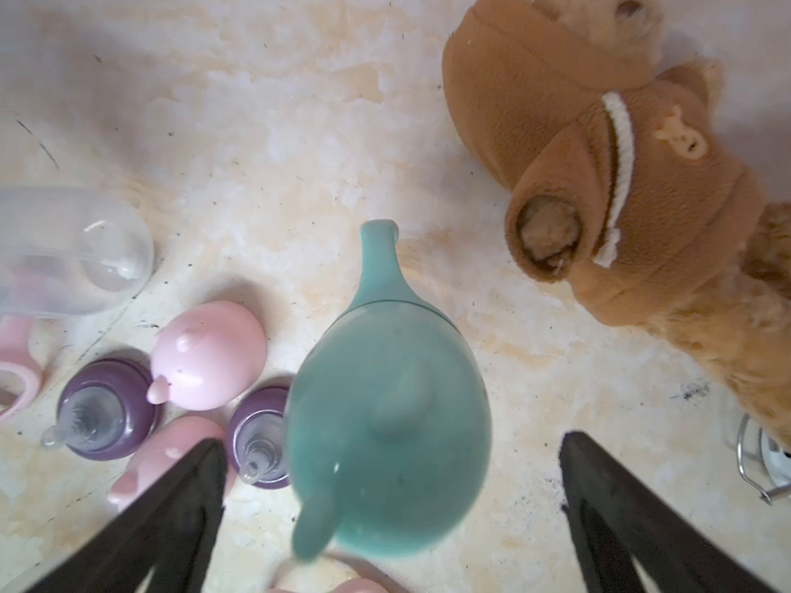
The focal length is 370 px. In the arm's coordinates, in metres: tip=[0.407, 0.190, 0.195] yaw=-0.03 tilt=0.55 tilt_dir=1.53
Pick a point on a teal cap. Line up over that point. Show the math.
Teal cap: at (388, 436)
Going straight down, the gripper lands at: (391, 468)
Gap right in the picture: about 0.000 m
Gap up in the picture: about 0.008 m
Picture right, in the arm's axes = (cos(yaw), sin(yaw)) = (cos(-0.03), sin(-0.03)) = (1.000, -0.030)
Picture up, in the arm's axes = (-sin(yaw), cos(yaw)) = (0.030, 1.000)
Move = gap right * picture right + gap up * picture up = 0.000 * (1.000, -0.030) + 0.008 * (0.030, 1.000) = (0.000, 0.008) m
Target = tip + move = (0.407, 0.190) + (0.000, 0.008) = (0.407, 0.198) m
Distance to move = sqrt(0.000^2 + 0.008^2) = 0.008 m
Lined up already (within 0.02 m)? 0.008 < 0.02, so yes
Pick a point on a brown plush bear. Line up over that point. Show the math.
Brown plush bear: at (598, 162)
Going straight down, the gripper lands at: (391, 468)
Gap right in the picture: about 0.101 m
Gap up in the picture: about 0.101 m
Picture right, in the arm's axes = (cos(yaw), sin(yaw)) = (cos(-0.03), sin(-0.03)) = (1.000, -0.030)
Picture up, in the arm's axes = (-sin(yaw), cos(yaw)) = (0.030, 1.000)
Move = gap right * picture right + gap up * picture up = 0.101 * (1.000, -0.030) + 0.101 * (0.030, 1.000) = (0.104, 0.098) m
Target = tip + move = (0.407, 0.190) + (0.104, 0.098) = (0.511, 0.288) m
Distance to move = sqrt(0.104^2 + 0.098^2) = 0.143 m
Lined up already (within 0.02 m)? 0.143 >= 0.02, so no
